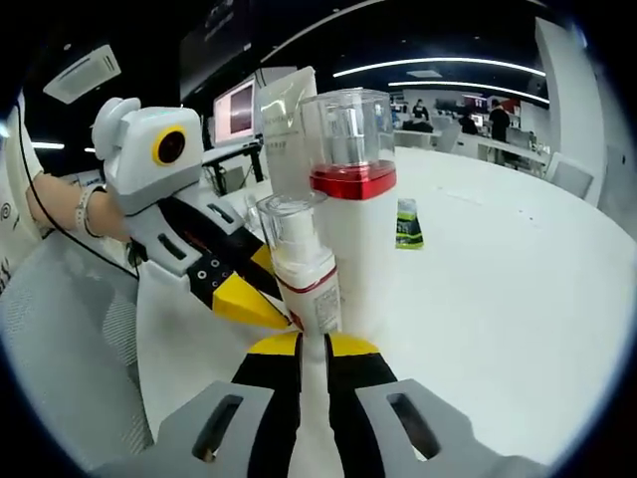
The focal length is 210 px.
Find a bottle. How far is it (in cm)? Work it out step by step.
Position in the image: (304, 264)
Endpoints: (275, 272), (336, 262)
Size in the image = sqrt((336 - 275)^2 + (272 - 262)^2) = 62 px
Real size ≈ 3.2 cm
Depth = focal length * real size / size in the image = 210 * 3.2 / 62 = 10.8 cm
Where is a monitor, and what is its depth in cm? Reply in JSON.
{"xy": [235, 119], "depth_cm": 66.5}
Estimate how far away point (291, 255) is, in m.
0.099
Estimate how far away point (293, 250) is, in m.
0.097
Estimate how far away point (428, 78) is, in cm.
341.1
